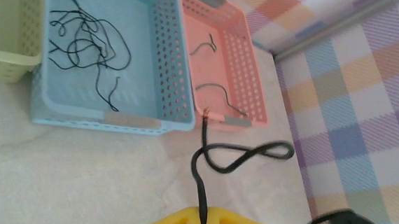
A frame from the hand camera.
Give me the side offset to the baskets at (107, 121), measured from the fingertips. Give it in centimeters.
10.7 cm to the left, more or less.
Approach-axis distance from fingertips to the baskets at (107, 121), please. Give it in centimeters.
I'd say 21.2 cm.
